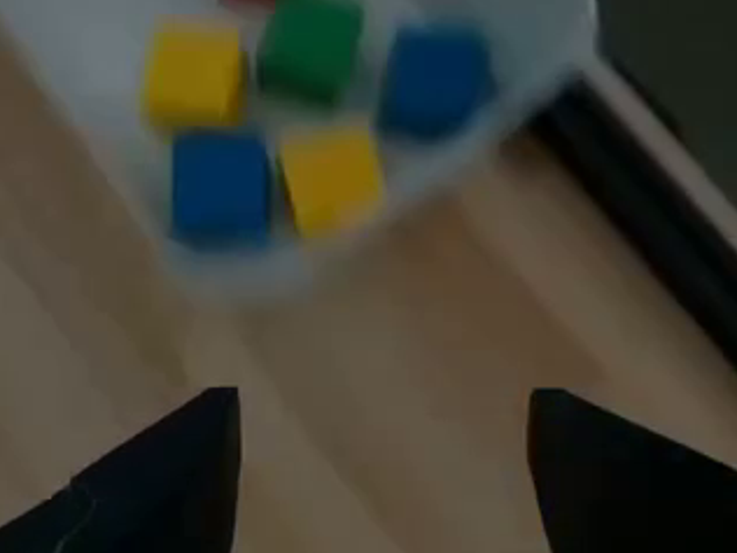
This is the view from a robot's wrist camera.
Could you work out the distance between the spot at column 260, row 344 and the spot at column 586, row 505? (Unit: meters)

Straight line: 0.183 m.

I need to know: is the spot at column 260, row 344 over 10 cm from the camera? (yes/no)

yes

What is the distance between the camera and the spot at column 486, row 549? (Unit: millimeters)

Roughly 251 mm.

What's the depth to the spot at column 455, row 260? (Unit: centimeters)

I'd estimate 27.1 cm.

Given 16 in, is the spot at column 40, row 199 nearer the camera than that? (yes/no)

yes

